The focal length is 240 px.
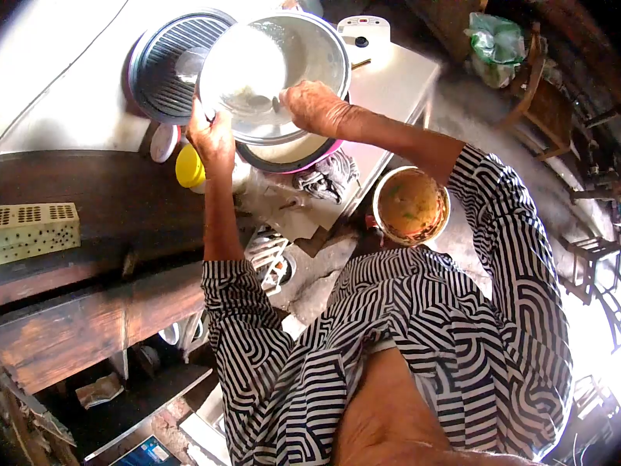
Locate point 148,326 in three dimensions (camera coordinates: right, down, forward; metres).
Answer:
(-0.401, 0.228, 0.457)

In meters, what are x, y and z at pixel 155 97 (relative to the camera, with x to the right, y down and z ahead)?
(-0.429, -0.384, 0.479)

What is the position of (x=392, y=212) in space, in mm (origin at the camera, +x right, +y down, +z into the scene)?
(368, -94, 1026)

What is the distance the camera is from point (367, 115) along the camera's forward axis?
248 millimetres

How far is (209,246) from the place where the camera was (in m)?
0.298

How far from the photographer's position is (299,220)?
0.660 metres

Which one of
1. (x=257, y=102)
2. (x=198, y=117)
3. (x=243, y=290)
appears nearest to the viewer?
(x=198, y=117)

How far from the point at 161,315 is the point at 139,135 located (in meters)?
0.577

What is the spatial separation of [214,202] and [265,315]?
0.176 meters

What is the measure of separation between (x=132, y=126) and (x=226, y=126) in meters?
0.569

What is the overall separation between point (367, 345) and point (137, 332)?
1.763 feet

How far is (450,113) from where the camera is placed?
960mm

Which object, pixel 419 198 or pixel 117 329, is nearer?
pixel 117 329

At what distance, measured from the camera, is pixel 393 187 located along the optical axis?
1012 mm

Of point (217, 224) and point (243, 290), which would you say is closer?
point (217, 224)

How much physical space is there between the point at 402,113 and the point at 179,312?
0.905 metres

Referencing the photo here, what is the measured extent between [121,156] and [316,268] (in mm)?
1139

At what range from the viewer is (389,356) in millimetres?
186

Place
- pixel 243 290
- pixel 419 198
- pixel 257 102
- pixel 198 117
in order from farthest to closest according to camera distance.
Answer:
pixel 419 198
pixel 257 102
pixel 243 290
pixel 198 117

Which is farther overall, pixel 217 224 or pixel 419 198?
pixel 419 198

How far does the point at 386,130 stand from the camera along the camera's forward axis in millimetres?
242

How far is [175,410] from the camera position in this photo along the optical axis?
843 millimetres

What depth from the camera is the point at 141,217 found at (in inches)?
16.14
